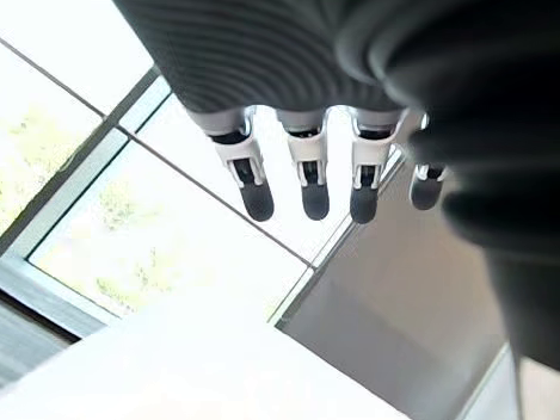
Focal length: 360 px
the point at (531, 230) depth estimate	0.05 m
farthest of the point at (463, 214) and the point at (375, 153)	the point at (375, 153)
lens-to-point at (305, 22) distance	0.07 m
distant one of the point at (237, 44), the point at (557, 53)	the point at (237, 44)
the point at (254, 12) depth	0.07 m
the point at (375, 153) / the point at (531, 230) distance	0.10 m
the point at (237, 44) to the point at (463, 214) dist	0.06 m
